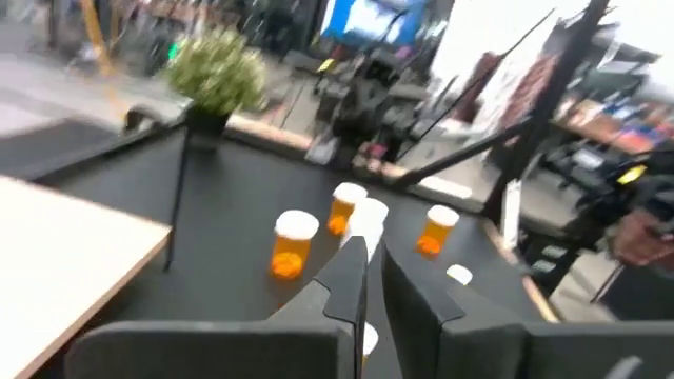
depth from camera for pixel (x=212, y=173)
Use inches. 23.4 inches
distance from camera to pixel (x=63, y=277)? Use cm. 26.2 centimetres
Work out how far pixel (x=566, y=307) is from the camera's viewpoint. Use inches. 89.6 inches
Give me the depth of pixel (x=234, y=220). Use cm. 48.4 centimetres
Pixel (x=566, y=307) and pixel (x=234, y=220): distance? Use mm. 2561 millimetres
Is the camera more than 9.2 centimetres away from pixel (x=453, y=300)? no
